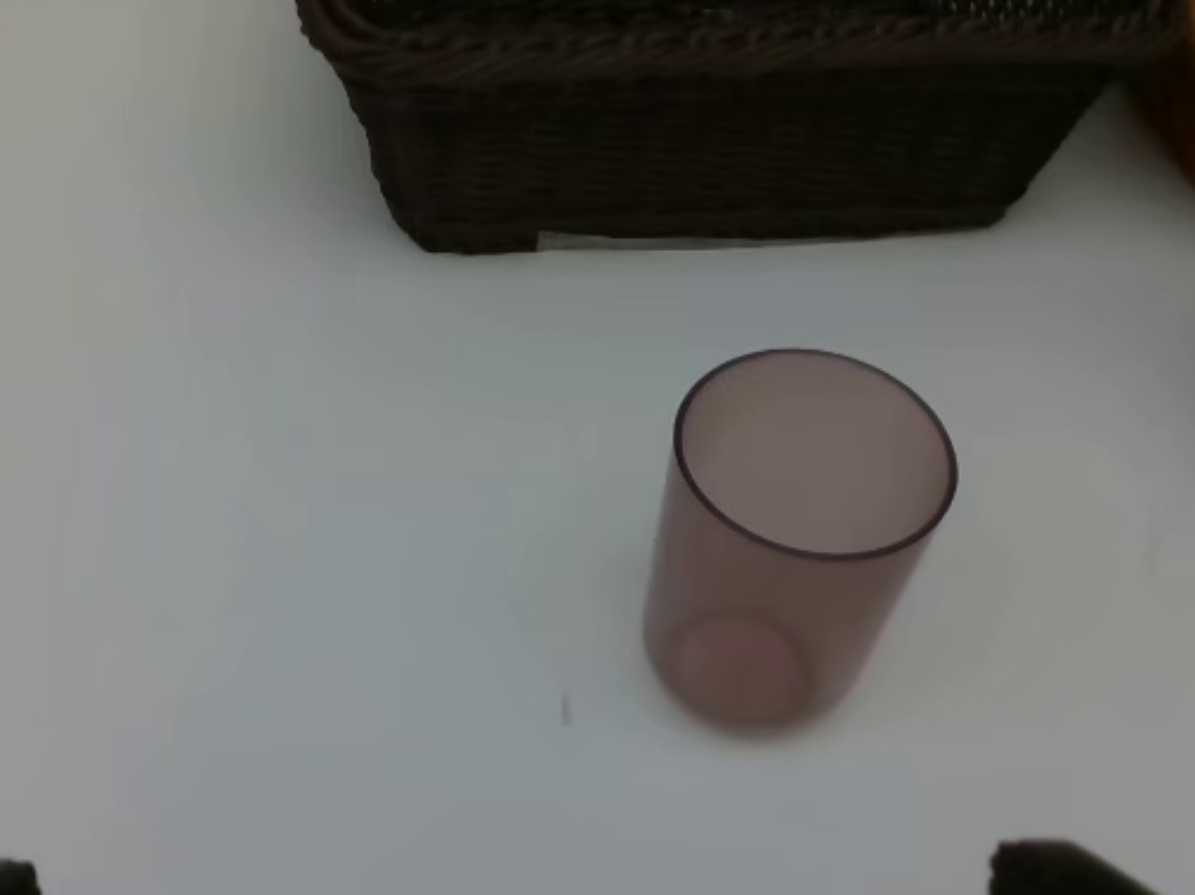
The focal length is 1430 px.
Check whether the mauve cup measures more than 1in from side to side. Yep
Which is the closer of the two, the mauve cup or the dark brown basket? The mauve cup
